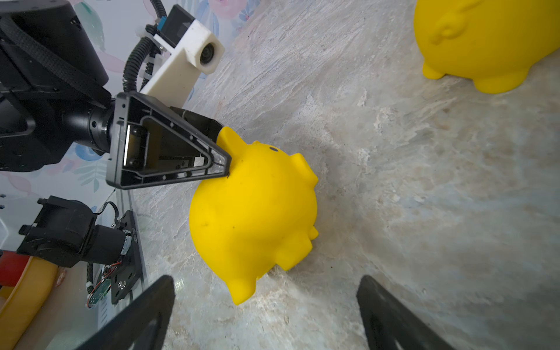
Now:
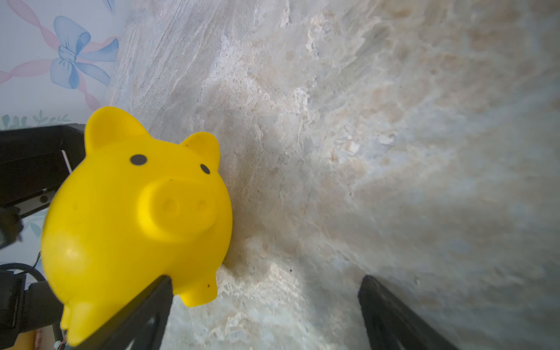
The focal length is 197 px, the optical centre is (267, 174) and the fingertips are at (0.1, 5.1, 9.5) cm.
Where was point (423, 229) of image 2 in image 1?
[433, 260]
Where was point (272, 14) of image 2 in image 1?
[352, 95]
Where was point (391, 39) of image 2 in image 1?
[434, 140]
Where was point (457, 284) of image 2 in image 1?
[450, 298]
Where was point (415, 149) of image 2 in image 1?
[437, 210]
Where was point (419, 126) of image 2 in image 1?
[442, 197]
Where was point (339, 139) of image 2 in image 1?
[386, 190]
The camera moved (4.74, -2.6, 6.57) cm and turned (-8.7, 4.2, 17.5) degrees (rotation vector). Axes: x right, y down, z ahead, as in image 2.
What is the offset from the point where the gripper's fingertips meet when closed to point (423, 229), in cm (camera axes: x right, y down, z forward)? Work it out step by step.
Same point in image 1: (433, 260)
Lens distortion: small, but non-square pixels can throw off triangulation
Depth ~ 9.2 cm
Right of the camera ~ 7.4 cm
Down from the camera ~ 2.4 cm
Offset = (right, down, depth) - fingertips = (7.4, 2.4, 9.2) - (0.1, 5.1, 9.5) = (7.3, -2.7, -0.3) cm
Between the fingers? no
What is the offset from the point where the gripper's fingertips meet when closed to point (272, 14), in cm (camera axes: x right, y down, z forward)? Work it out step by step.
Same point in image 1: (352, 95)
Lens distortion: small, but non-square pixels can throw off triangulation
Depth ~ 17.1 cm
Right of the camera ~ 0.5 cm
Down from the camera ~ -13.1 cm
Offset = (right, down, depth) - fingertips = (0.5, -13.1, 17.1) - (0.1, 5.1, 9.5) = (0.4, -18.2, 7.6) cm
Between the fingers? no
